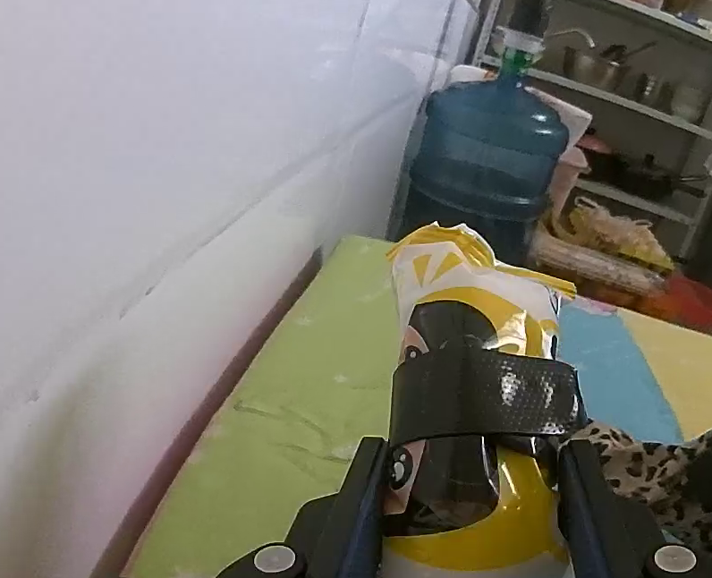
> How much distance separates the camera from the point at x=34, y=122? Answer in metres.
0.112 metres
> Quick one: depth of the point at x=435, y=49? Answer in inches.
33.0 inches
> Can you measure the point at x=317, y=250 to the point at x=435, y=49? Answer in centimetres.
53.9 centimetres
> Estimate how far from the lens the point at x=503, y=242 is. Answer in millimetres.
997 millimetres
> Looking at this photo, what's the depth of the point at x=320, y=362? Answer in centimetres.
29.8 centimetres
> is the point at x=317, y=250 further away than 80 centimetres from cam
no
